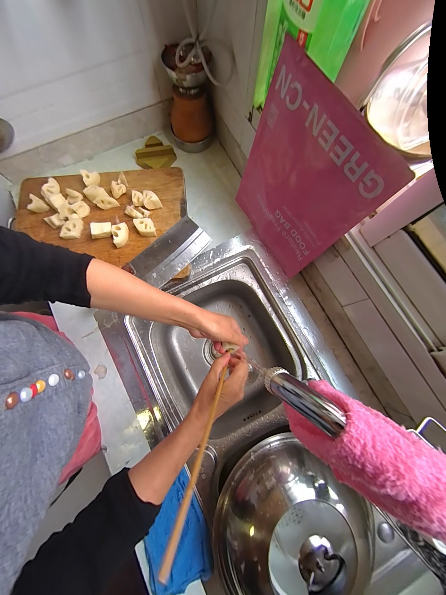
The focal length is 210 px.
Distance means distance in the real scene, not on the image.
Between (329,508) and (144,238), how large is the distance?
0.73 meters

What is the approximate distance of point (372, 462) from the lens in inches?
5.11

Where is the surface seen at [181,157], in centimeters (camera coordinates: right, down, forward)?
(-11.8, -40.2, 59.8)

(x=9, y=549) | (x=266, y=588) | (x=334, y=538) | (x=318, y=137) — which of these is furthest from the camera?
(x=334, y=538)

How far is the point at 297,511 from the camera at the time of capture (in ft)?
1.49

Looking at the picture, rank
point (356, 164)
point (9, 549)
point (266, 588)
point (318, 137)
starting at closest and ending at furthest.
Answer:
point (9, 549) → point (356, 164) → point (318, 137) → point (266, 588)

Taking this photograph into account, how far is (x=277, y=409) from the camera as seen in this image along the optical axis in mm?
478

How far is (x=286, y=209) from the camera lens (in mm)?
429

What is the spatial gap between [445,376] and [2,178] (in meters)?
1.00

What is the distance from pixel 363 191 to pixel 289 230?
16.6 cm

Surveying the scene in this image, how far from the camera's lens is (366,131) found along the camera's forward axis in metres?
0.26

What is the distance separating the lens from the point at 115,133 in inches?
22.22

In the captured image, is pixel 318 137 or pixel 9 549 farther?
pixel 318 137

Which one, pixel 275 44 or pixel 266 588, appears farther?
pixel 266 588

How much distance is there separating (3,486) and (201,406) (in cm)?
23.0

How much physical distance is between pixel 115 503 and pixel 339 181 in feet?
1.84

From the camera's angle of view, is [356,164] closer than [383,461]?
No

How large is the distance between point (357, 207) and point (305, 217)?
0.10 metres

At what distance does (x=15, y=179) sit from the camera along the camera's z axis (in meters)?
0.55

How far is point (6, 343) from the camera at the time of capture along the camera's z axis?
0.698 feet

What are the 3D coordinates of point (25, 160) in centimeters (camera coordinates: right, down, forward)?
(-49.3, -34.2, 52.0)

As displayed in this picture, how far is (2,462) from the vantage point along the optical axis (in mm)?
181

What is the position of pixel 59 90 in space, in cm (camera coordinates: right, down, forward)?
(-35.0, -44.3, 44.5)
